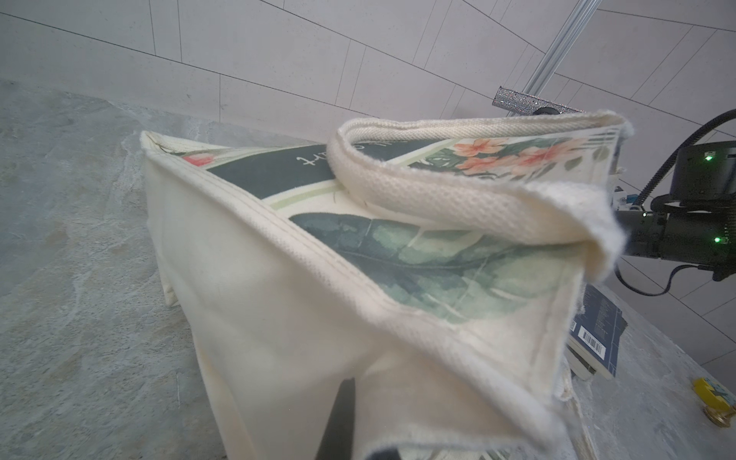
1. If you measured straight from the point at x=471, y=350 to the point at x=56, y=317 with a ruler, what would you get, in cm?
Roughly 27.2 cm in a straight line.
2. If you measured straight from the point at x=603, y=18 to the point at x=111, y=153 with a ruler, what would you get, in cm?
Roughly 108.1 cm in a straight line.
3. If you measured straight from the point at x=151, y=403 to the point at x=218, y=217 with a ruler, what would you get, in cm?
Roughly 13.8 cm in a straight line.
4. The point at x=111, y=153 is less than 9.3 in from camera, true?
No
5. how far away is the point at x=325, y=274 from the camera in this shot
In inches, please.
Depth: 3.5 in.
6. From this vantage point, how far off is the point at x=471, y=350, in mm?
It's roughly 64 mm from the lens.
